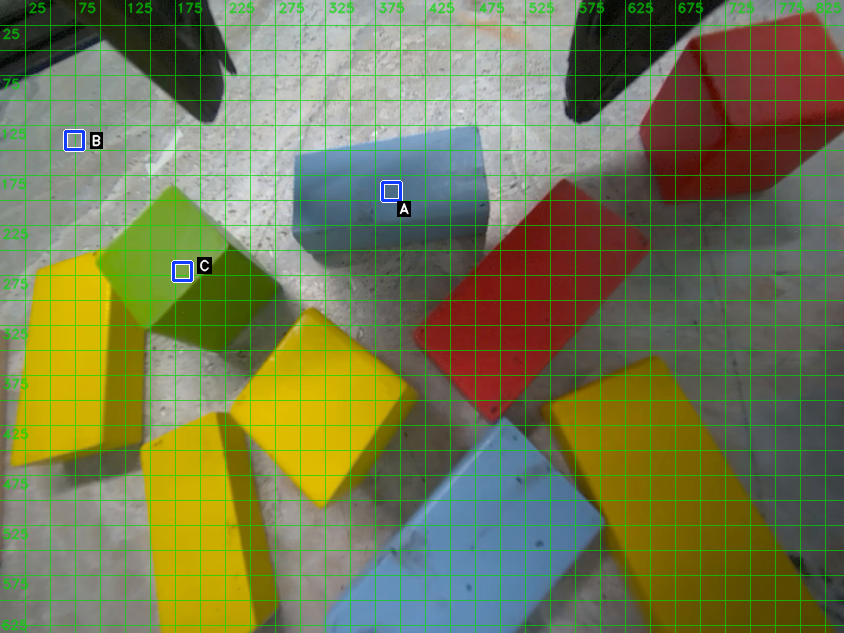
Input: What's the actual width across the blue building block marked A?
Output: ~3.2 cm
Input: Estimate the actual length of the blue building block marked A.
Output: ~6.0 cm
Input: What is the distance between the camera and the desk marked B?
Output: ~16.0 cm
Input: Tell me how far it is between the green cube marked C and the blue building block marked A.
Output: ~6.3 cm
